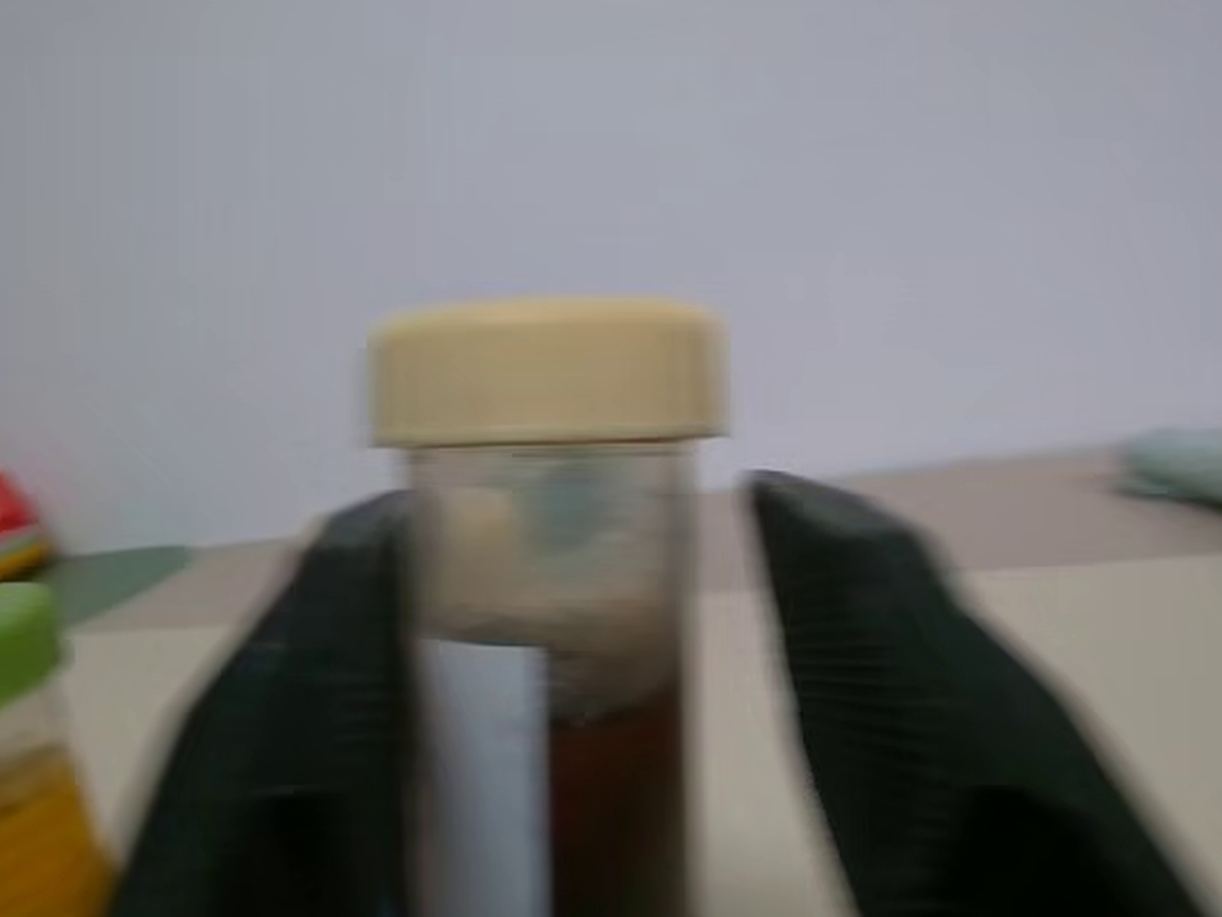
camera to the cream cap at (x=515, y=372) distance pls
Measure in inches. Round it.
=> 3 inches
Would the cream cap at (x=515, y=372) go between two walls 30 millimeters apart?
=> yes
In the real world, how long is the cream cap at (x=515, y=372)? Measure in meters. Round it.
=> 0.04 meters
